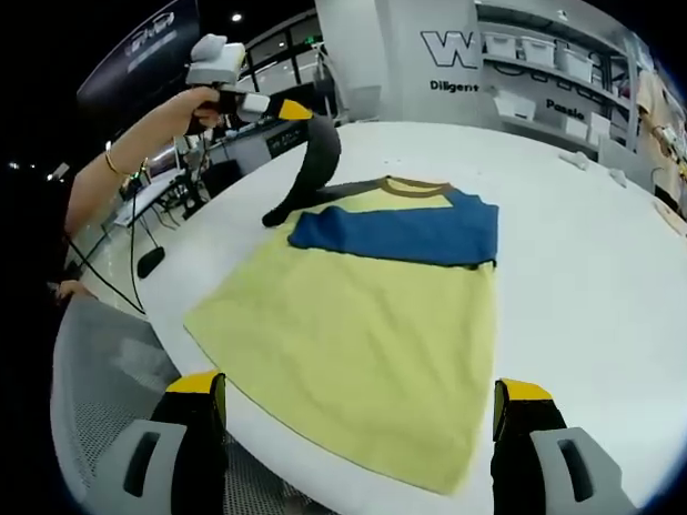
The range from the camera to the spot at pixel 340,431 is 0.150 m.
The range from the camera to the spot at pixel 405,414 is 0.150 m.
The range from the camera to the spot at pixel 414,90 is 2.036 m.
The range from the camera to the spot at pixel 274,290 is 0.284 m.
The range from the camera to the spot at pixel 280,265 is 0.315 m.
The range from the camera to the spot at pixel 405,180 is 0.427 m.
